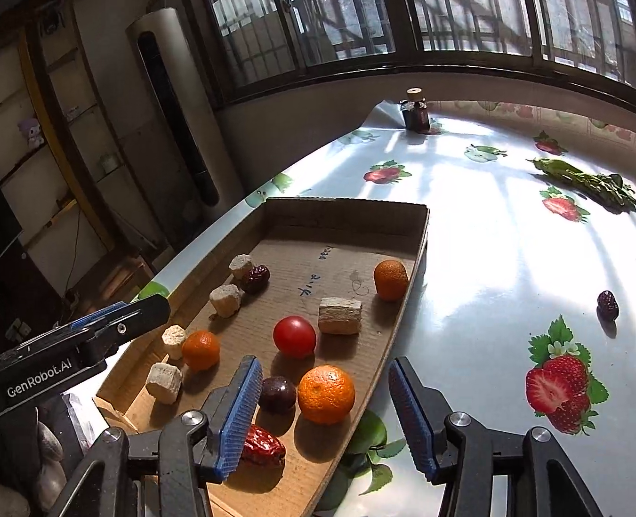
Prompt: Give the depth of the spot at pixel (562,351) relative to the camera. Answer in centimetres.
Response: 14.7 cm

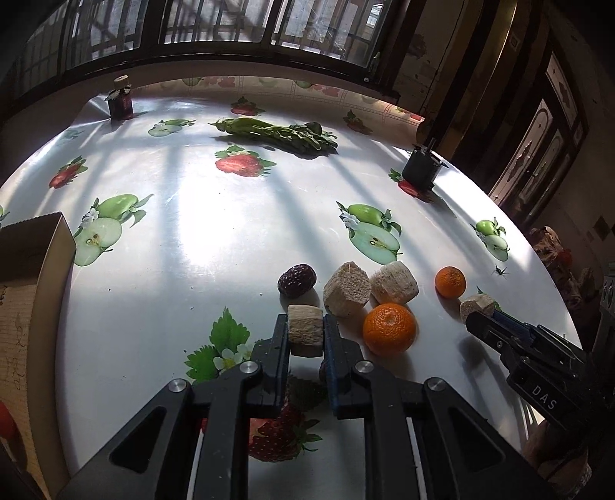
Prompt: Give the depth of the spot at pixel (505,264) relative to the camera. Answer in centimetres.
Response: 28.2 cm

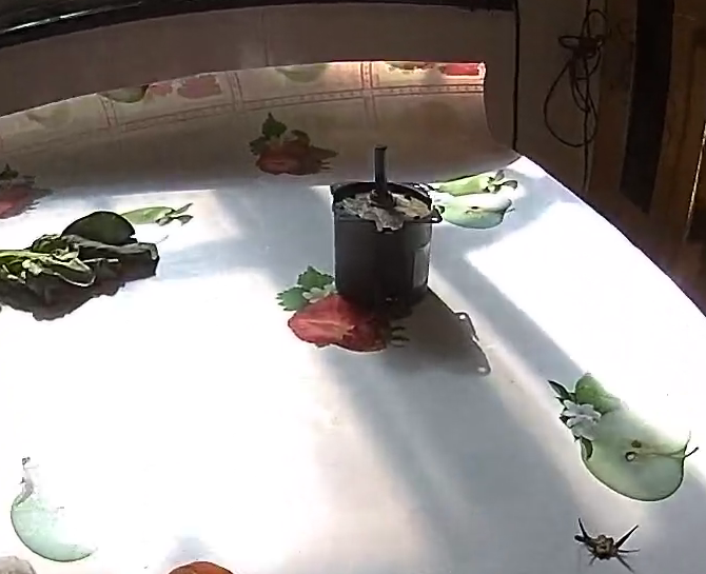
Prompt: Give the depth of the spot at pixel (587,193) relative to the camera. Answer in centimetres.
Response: 146.9 cm

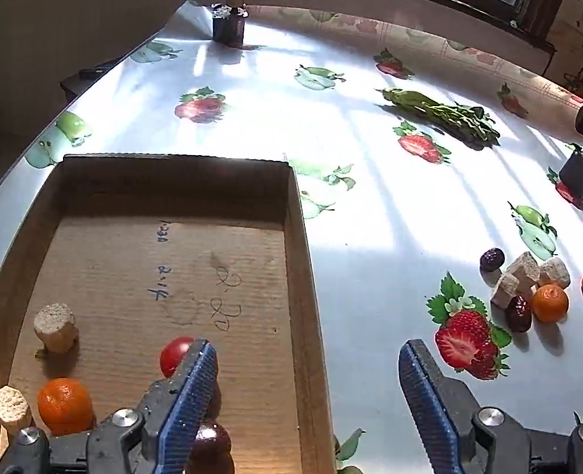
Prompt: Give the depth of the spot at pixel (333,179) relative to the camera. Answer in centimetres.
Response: 33.8 cm

